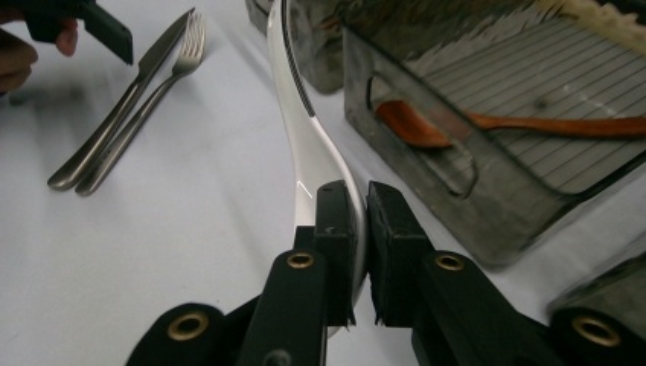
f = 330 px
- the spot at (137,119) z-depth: 26 cm.
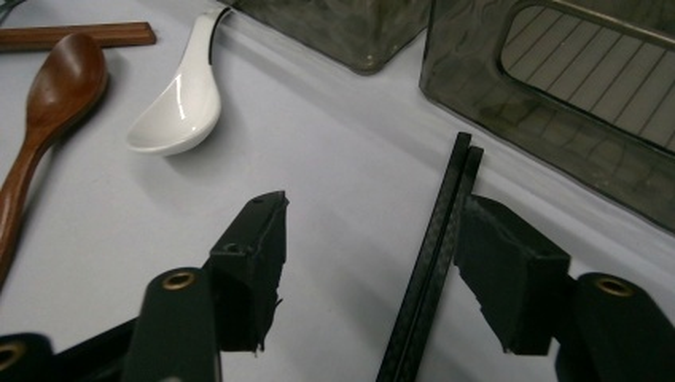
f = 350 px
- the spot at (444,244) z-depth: 13 cm.
